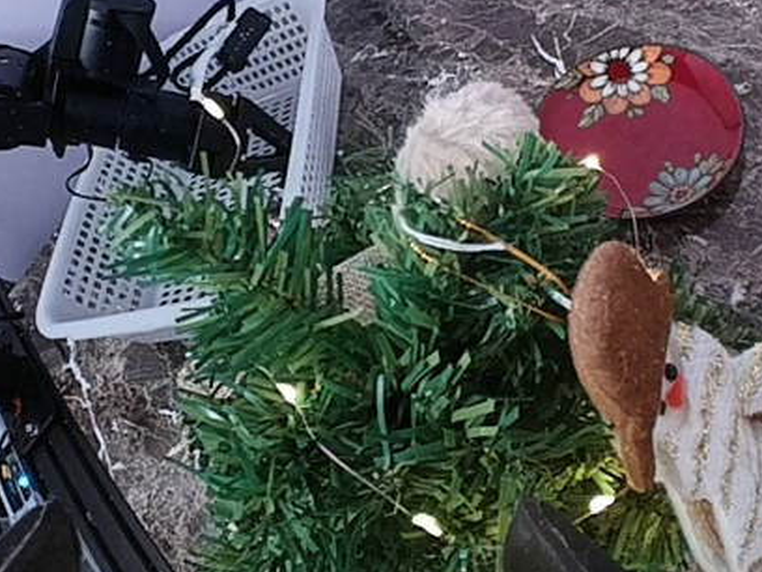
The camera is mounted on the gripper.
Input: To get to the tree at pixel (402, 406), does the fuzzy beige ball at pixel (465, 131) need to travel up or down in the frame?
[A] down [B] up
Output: [A]
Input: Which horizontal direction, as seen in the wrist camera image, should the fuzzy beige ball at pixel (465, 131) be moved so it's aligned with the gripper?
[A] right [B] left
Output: [B]
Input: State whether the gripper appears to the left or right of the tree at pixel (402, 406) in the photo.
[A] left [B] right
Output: [A]
